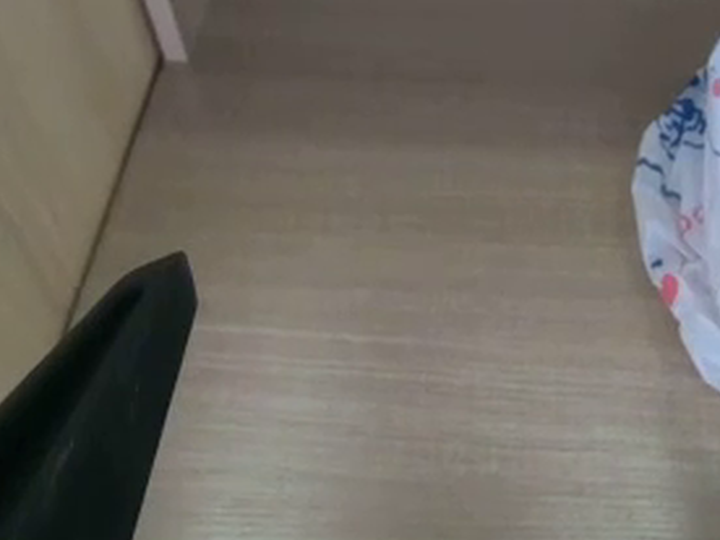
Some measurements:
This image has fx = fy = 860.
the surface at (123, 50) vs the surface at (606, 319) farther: the surface at (123, 50)
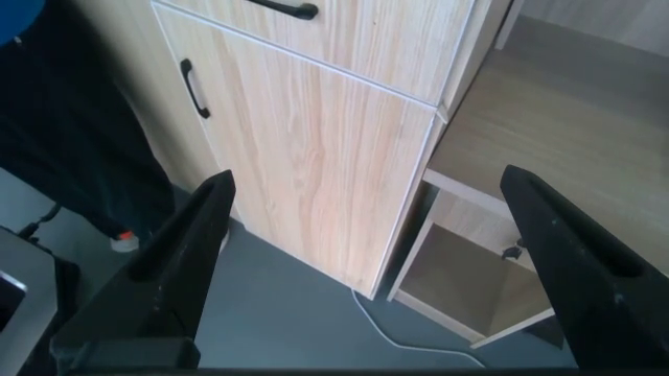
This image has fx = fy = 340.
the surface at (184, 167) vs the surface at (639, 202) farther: the surface at (184, 167)
